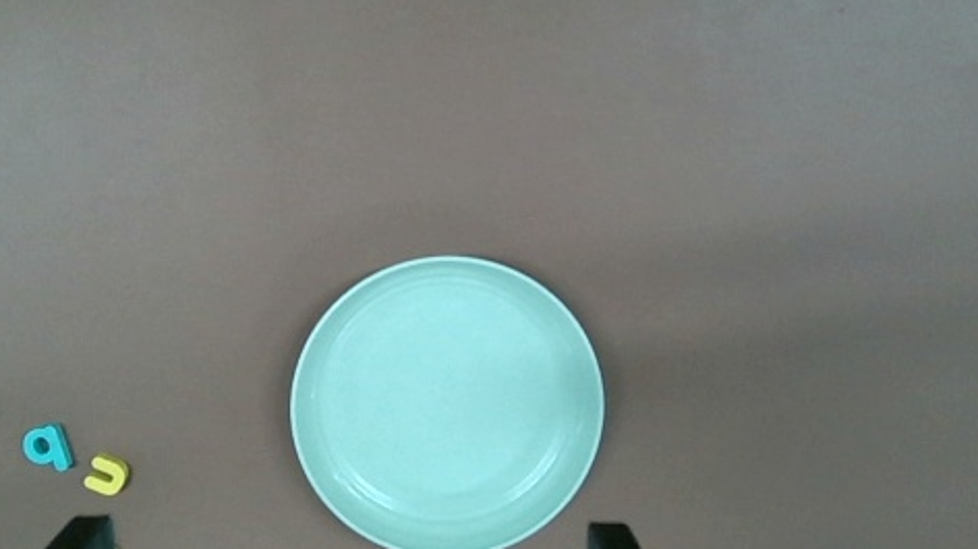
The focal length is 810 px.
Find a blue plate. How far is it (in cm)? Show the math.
Pixel: (450, 388)
Endpoints: (293, 408), (601, 408)
Size in pixels = 601 - 293 = 308 px
Actual size ~ 19.7 cm
Depth = focal length * actual size / size in pixels = 810 * 19.7 / 308 = 51.8 cm
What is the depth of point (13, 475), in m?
0.535
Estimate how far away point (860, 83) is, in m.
0.513
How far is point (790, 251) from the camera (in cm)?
52.3
